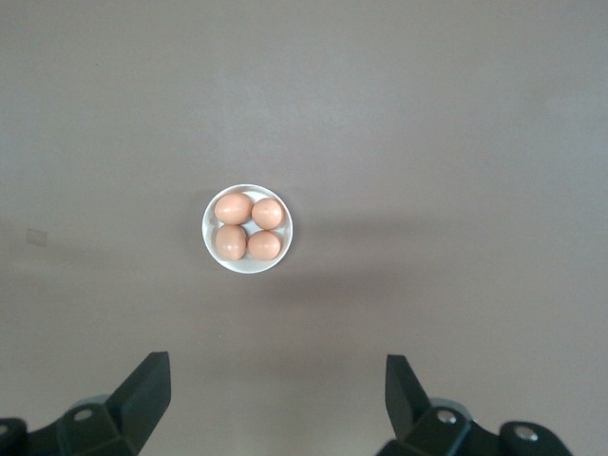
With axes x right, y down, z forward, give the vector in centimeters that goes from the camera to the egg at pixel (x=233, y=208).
(-9.4, -2.7, 47.4)

